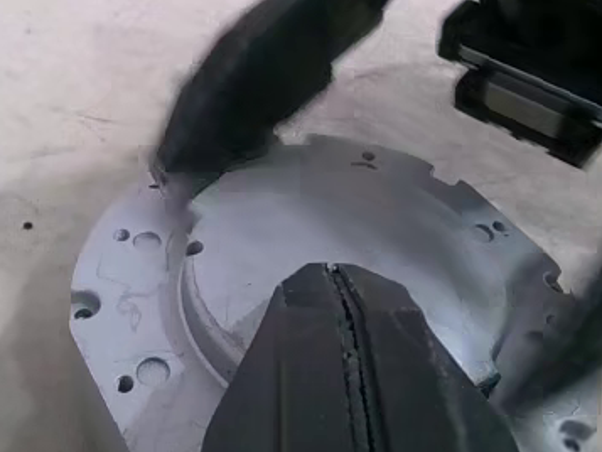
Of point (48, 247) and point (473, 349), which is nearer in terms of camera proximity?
point (473, 349)

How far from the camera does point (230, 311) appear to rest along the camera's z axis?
0.362ft

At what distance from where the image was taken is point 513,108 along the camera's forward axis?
0.143 meters

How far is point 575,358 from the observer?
0.329ft

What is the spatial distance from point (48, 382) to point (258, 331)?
0.056 m

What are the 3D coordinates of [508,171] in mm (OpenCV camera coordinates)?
(61, -16, 199)

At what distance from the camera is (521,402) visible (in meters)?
0.104

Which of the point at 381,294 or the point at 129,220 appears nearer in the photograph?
the point at 381,294

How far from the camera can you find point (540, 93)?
0.448 feet

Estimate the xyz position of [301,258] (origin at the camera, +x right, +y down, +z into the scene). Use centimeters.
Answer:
(0.0, 0.6, 12.1)

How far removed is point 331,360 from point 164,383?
43 mm

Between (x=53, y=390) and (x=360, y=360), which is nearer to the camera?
(x=360, y=360)

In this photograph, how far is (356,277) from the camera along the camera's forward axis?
0.318ft

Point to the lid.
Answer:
(324,252)

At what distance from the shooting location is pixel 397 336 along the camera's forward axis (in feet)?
0.240

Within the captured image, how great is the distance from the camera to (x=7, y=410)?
0.112 m

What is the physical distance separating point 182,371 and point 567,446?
61 millimetres

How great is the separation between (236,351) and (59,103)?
10.7 cm
